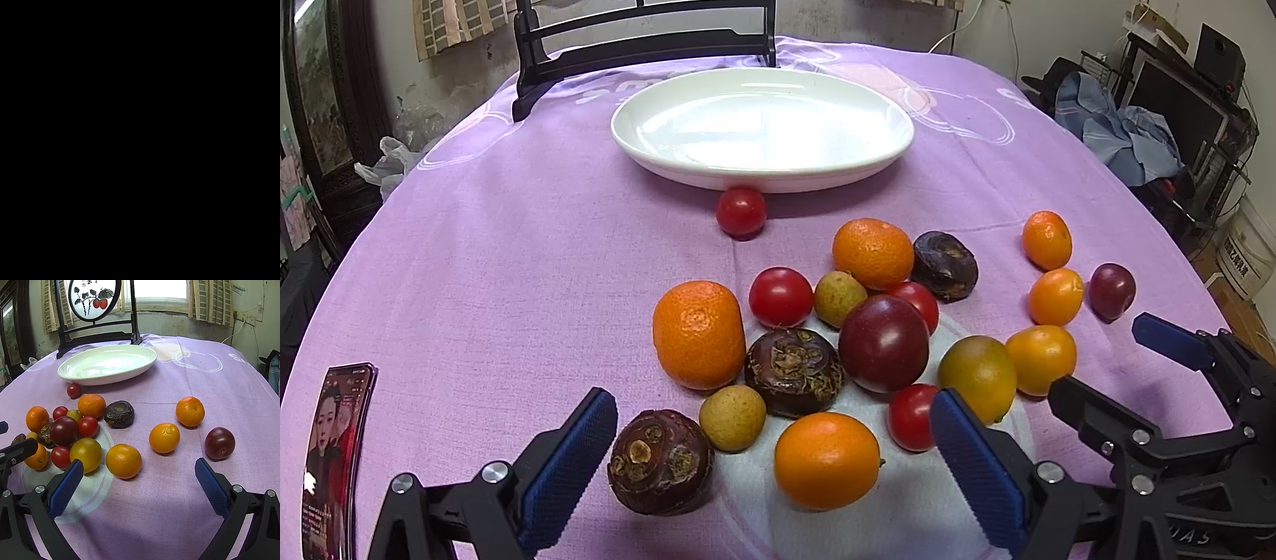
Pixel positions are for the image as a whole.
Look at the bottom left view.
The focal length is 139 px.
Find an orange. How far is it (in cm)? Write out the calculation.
Position in the image: (123, 461)
Edge pixels: (110, 447), (136, 474)
Apparent size = √((136 − 110)² + (474 − 447)²) = 37 px
Real size ≈ 3.7 cm
Distance = focal length × real size ÷ apparent size = 139 × 3.7 ÷ 37 = 13.9 cm
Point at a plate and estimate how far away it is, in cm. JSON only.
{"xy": [107, 365], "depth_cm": 34.8}
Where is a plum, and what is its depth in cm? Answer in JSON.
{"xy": [219, 443], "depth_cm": 13.6}
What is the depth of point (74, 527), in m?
0.101
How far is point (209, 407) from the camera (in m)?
0.217
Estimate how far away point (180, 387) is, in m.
0.263
